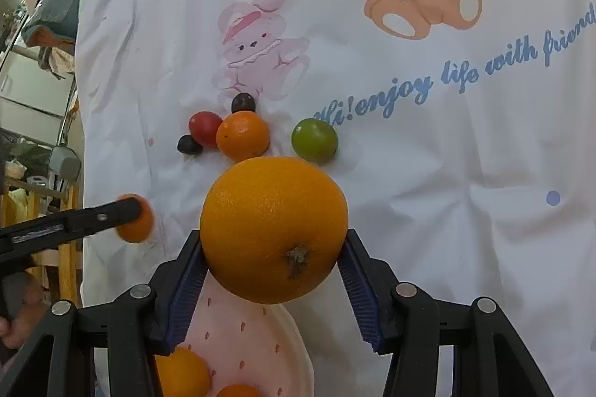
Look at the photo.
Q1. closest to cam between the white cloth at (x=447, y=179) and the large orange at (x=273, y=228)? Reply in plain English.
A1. Measured from the camera, the closer of the white cloth at (x=447, y=179) and the large orange at (x=273, y=228) is the large orange.

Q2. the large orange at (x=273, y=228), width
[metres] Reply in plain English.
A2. The large orange at (x=273, y=228) is approximately 0.055 m in width.

